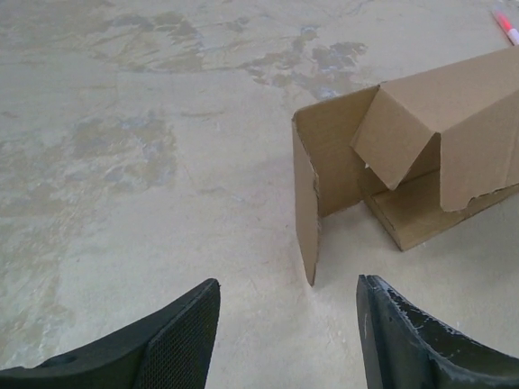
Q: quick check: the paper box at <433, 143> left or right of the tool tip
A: Right.
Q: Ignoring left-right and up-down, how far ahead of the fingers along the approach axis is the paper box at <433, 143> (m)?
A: Around 0.083 m.
